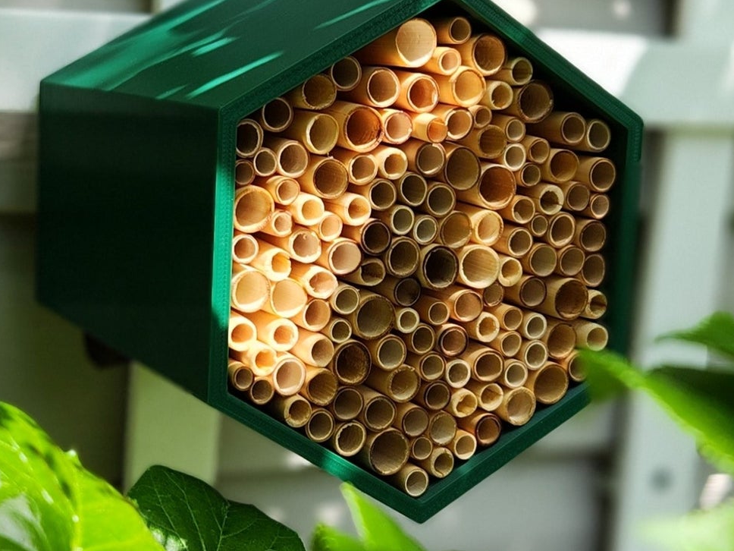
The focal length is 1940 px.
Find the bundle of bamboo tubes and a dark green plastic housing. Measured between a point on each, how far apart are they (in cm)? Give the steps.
Bundle of bamboo tubes: at (418, 251), depth ≈ 69.7 cm
Dark green plastic housing: at (185, 183), depth ≈ 66.8 cm
Difference across the image ≈ 8.5 cm
Depth difference = 69.7 - 66.8 = 2.9 cm
Total distance = sqrt(difference across the image^2 + depth difference^2) = sqrt(8.5^2 + 2.9^2) = 9.0 cm
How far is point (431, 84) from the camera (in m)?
0.693
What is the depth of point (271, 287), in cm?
67.5
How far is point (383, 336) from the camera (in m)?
0.695
